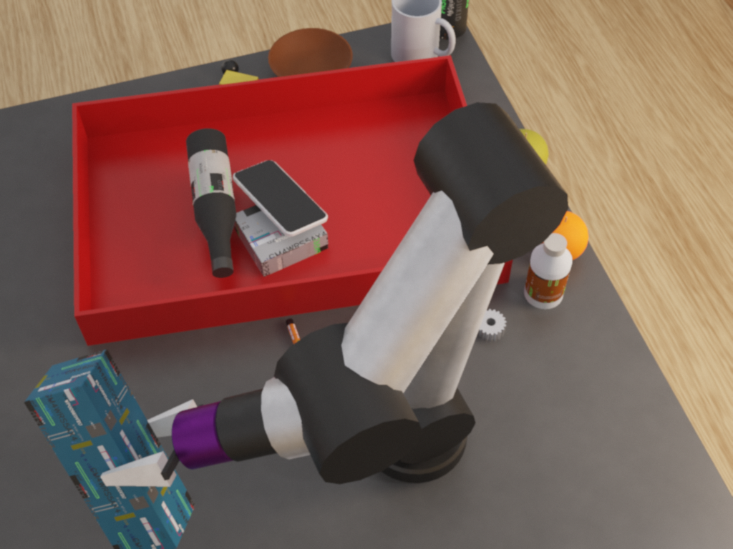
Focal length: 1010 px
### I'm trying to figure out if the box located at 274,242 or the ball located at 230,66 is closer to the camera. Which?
box

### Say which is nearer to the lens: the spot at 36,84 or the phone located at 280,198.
phone located at 280,198

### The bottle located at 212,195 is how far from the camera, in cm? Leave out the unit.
144

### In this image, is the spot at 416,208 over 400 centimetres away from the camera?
no

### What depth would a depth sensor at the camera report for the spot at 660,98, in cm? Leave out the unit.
266

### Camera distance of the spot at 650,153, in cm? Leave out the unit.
255

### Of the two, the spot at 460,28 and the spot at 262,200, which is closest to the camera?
spot at 262,200

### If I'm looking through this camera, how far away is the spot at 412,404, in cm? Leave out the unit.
118

